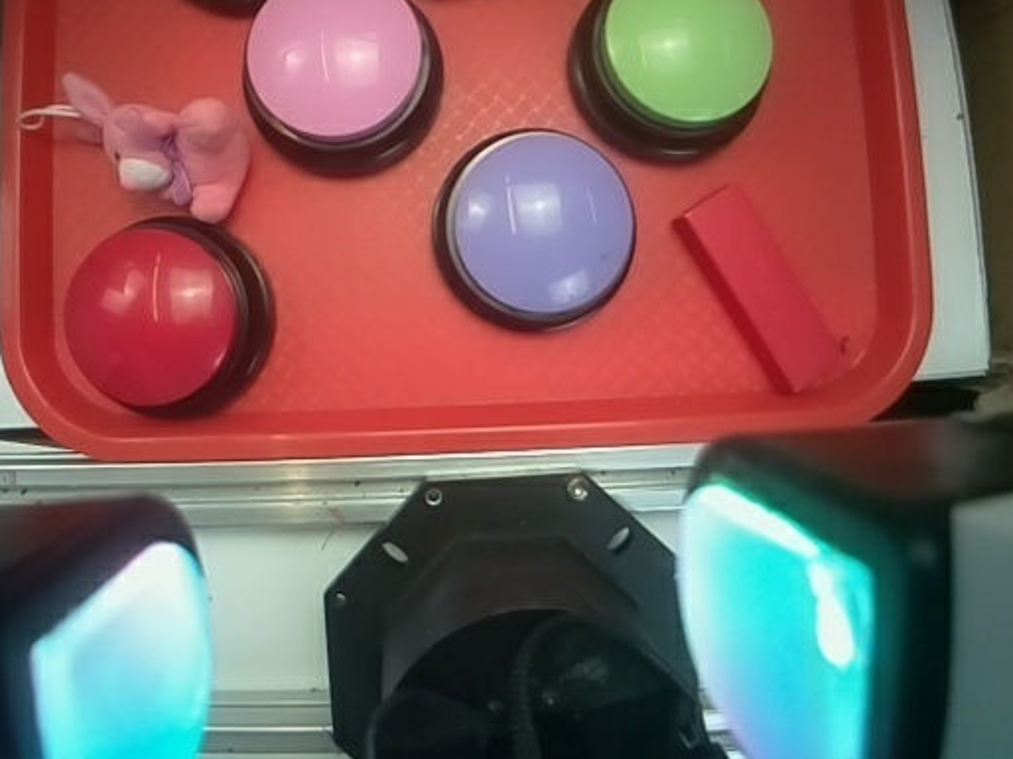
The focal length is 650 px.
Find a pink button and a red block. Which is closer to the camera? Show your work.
Pink button: at (339, 64), depth ≈ 25.2 cm
Red block: at (757, 286), depth ≈ 27.9 cm
Depths: 25.2 < 27.9
Closer to the camera: pink button
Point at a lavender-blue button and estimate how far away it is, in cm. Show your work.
Pixel: (542, 225)
Edge pixels: (436, 230), (635, 230)
Size in the image = 635 - 436 = 199 px
True size ≈ 8.0 cm
Depth = focal length · true size / size in the image = 650 · 8.0 / 199 = 26.1 cm
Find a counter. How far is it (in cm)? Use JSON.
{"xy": [956, 200], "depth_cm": 29.8}
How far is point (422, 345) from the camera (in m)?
0.28
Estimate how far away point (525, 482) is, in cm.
27.0
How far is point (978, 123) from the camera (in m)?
0.30
